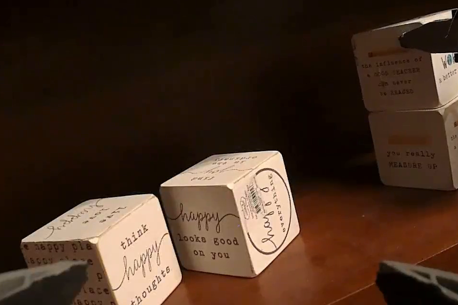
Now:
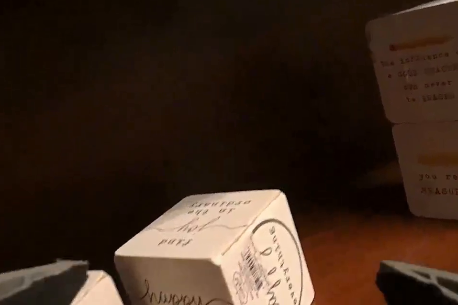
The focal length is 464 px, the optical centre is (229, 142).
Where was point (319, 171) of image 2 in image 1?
[319, 154]
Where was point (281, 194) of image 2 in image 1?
[278, 153]
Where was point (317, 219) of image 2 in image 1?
[311, 185]
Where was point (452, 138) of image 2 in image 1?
[410, 124]
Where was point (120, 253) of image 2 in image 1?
[163, 185]
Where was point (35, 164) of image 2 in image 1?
[95, 130]
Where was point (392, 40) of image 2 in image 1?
[370, 49]
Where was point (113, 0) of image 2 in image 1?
[163, 7]
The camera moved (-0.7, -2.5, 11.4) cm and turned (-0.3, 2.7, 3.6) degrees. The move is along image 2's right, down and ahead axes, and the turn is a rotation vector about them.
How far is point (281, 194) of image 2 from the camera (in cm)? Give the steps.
Match in image 1: (278, 153)
Lens distortion: small
Without the rotation = (278, 153) rotated by (0.3, -2.7, -3.6) degrees = (257, 148)
Shift in y = 148 - 194 = -46 px
Pixels from centre = 148 - 142 = 6 px
Depth = (focal length · move down - pixels from centre · move ahead) / shift = (464 · (-2.5) - 6 · 11.4) / (-46) = (-1160 - 68.4) / (-46) = -1228.4 / (-46) = 26.7 cm
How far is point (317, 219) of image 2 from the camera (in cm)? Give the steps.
Match in image 1: (311, 185)
Lens distortion: small
Without the rotation = (311, 185) rotated by (0.3, -2.7, -3.6) degrees = (291, 178)
Shift in y = 178 - 219 = -41 px
Pixels from centre = 178 - 142 = 36 px
Depth = (focal length · move down - pixels from centre · move ahead) / shift = (464 · (-2.5) - 36 · 11.4) / (-41) = (-1160 - 410.4) / (-41) = -1570.4 / (-41) = 38.3 cm
